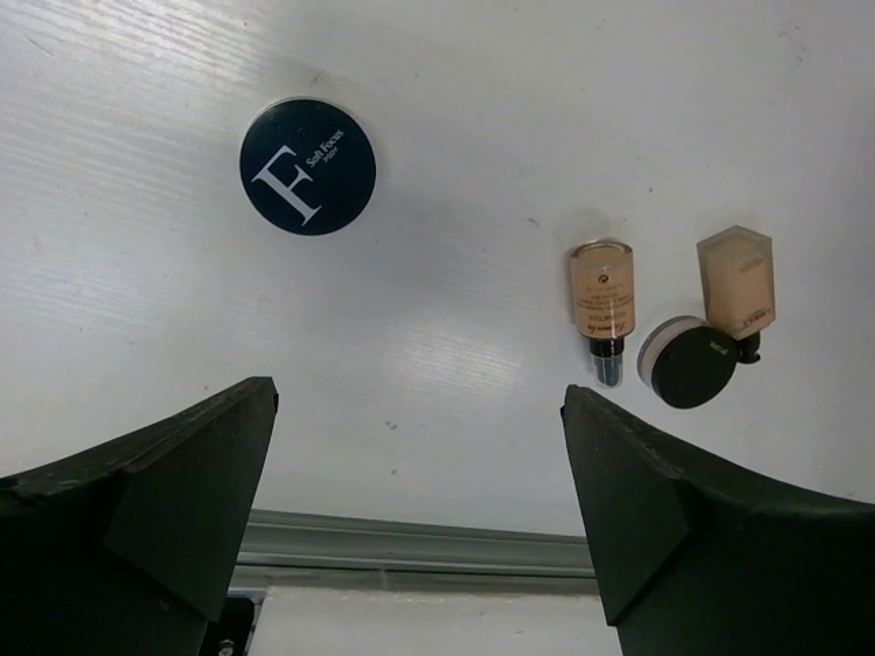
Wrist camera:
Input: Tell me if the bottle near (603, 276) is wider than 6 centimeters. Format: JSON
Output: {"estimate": false}
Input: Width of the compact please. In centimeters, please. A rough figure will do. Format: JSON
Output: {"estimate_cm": 6}
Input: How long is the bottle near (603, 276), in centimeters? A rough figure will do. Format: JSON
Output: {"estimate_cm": 10}
